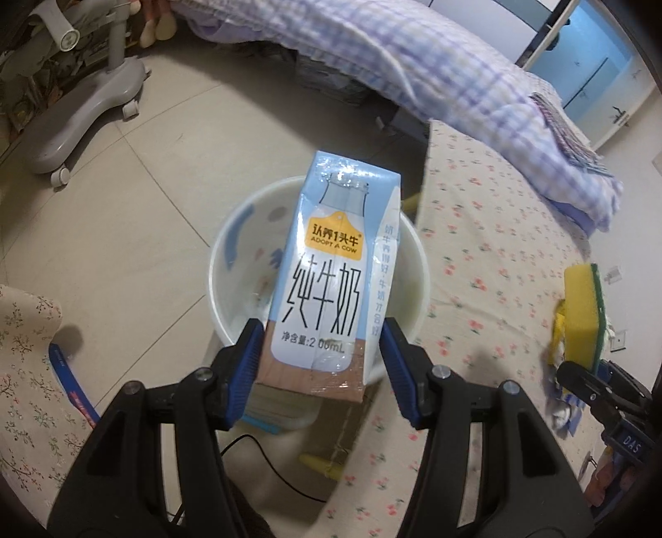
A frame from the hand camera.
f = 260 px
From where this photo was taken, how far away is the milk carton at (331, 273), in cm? The milk carton at (331, 273) is at a depth of 11.0 centimetres.
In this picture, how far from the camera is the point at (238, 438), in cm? In camera coordinates, the point at (238, 438) has a depth of 37.4 centimetres.
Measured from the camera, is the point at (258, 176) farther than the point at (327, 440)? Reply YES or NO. YES
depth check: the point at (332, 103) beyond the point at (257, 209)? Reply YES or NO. YES
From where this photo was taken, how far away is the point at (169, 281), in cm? The estimated depth of the point at (169, 281) from the camera is 44.9 centimetres.
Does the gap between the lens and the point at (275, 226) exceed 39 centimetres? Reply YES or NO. NO
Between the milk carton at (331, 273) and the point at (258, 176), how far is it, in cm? In the real scene, the point at (258, 176) and the milk carton at (331, 273) are separated by 54.5 centimetres, point to point.
